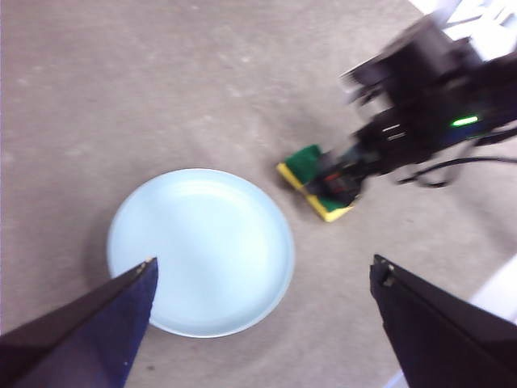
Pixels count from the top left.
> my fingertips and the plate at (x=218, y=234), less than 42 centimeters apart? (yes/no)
yes
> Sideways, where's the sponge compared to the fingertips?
right by 4.7 centimeters
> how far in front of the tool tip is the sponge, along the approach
36.6 centimeters
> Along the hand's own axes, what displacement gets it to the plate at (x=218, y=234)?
left by 5.6 centimeters, down by 12.9 centimeters, forward by 28.3 centimeters
